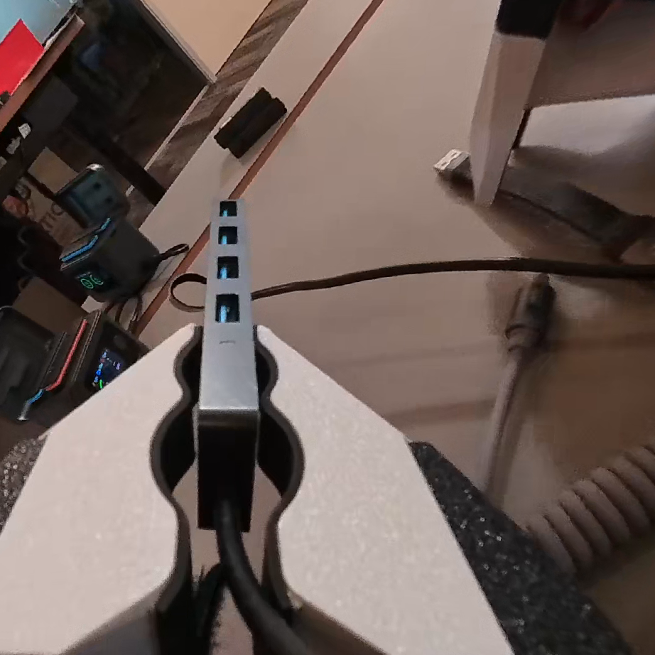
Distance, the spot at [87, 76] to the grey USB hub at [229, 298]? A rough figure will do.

418 centimeters.

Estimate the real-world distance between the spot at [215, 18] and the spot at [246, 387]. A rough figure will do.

459 centimeters.

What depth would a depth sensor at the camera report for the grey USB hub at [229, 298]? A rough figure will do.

13 centimeters.

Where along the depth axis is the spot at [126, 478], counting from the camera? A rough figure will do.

8 centimeters.

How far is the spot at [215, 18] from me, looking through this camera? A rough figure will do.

411 centimeters.

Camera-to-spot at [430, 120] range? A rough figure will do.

34 centimeters.

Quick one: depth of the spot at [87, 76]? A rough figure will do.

366 centimeters.

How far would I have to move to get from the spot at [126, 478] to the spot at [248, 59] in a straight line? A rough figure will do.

414 centimeters.

